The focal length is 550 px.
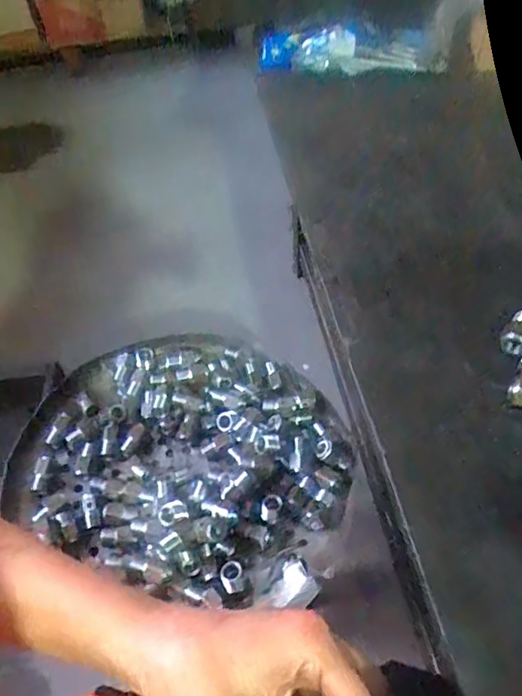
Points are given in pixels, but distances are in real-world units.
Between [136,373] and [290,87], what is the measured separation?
48.1cm

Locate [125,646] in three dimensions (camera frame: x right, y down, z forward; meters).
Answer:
(-0.062, 0.136, 0.251)

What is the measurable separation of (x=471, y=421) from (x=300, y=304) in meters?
0.922

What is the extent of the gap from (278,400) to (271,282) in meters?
0.779

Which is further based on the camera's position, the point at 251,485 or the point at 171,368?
the point at 171,368

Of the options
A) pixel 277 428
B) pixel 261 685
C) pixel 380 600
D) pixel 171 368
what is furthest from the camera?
pixel 380 600

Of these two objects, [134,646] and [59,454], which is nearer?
[134,646]

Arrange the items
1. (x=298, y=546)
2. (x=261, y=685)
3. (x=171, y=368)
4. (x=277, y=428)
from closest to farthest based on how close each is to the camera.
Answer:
(x=261, y=685) → (x=298, y=546) → (x=277, y=428) → (x=171, y=368)

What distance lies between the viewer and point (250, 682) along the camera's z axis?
232mm

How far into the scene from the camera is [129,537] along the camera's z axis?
58.8 cm

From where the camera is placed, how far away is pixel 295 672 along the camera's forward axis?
0.239 metres

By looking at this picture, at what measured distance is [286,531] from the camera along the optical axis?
594 mm

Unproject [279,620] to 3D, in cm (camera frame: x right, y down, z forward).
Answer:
(0.8, 12.3, 24.9)

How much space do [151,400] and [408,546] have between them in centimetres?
39.3

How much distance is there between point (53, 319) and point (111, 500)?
1.110m

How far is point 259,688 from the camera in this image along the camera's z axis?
0.233m

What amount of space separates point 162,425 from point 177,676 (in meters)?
0.461

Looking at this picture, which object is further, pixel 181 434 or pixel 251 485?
pixel 181 434

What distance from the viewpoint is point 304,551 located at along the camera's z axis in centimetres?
58.1

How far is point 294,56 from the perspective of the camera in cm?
76.5

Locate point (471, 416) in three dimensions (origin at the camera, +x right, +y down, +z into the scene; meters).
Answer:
(0.165, 0.053, 0.434)

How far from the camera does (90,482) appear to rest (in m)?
0.648

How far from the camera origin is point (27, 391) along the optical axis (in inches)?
41.65
